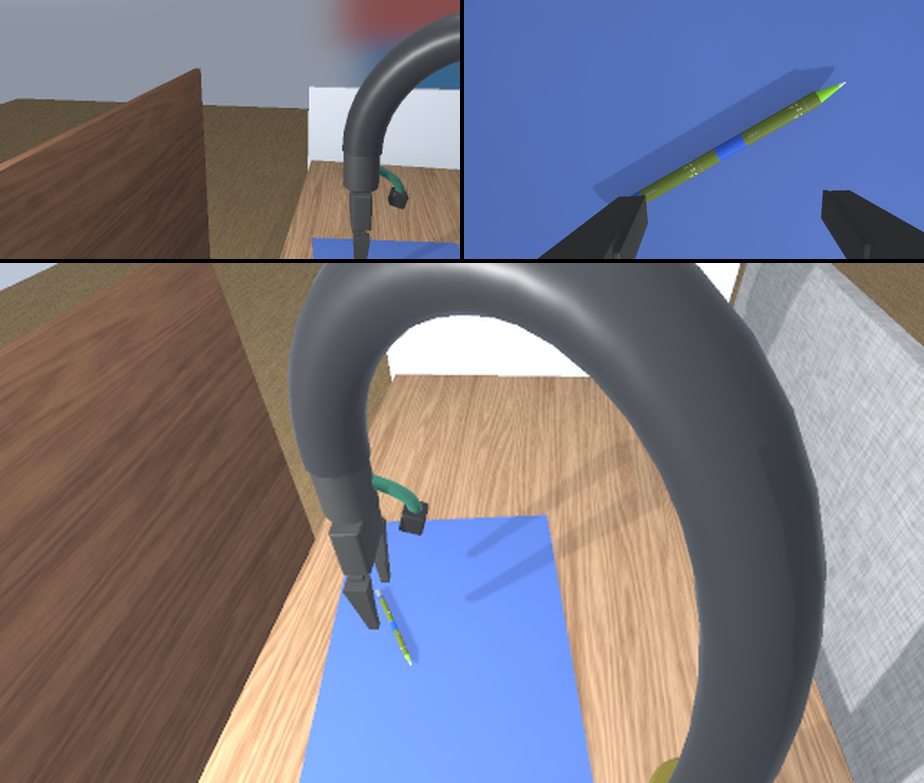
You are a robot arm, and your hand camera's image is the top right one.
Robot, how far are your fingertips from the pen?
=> Approximately 4.6 centimeters.
